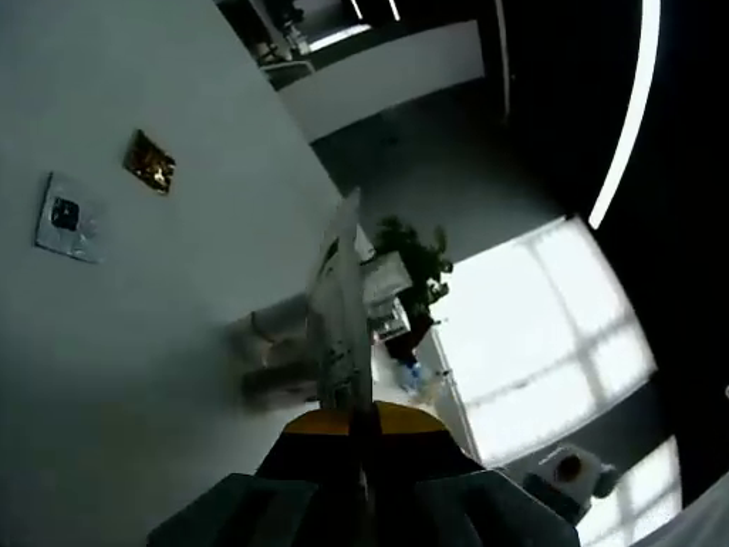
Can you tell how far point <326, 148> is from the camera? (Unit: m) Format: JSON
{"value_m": 3.580}

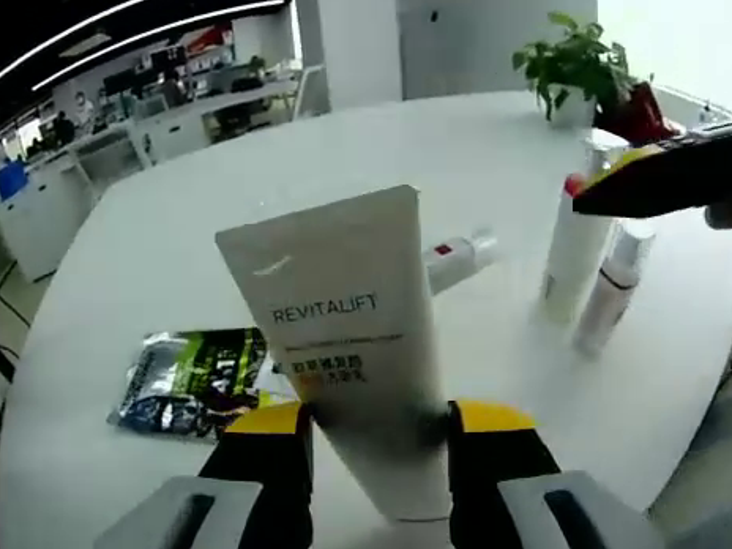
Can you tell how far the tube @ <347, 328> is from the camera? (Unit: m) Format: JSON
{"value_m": 0.084}

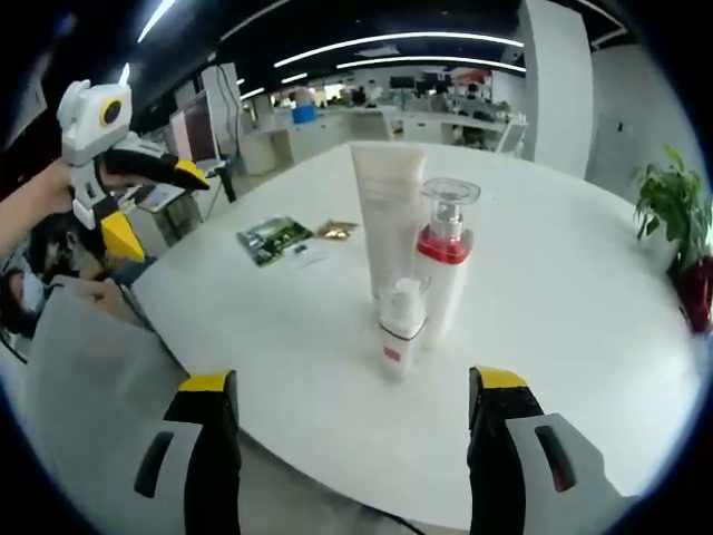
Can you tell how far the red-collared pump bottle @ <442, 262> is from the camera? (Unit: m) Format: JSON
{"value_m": 0.156}

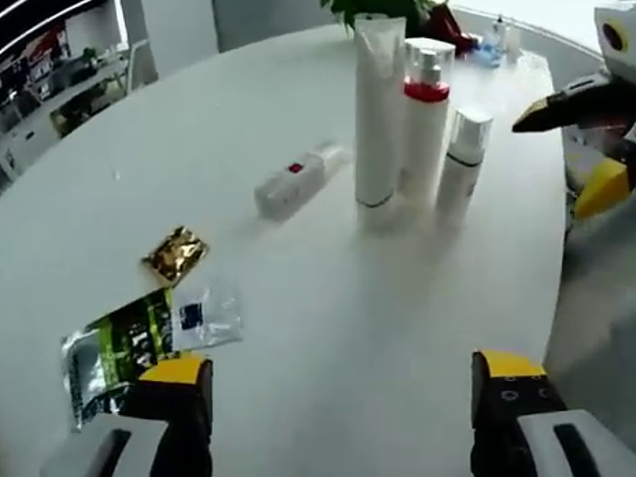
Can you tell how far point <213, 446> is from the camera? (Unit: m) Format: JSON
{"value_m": 0.157}

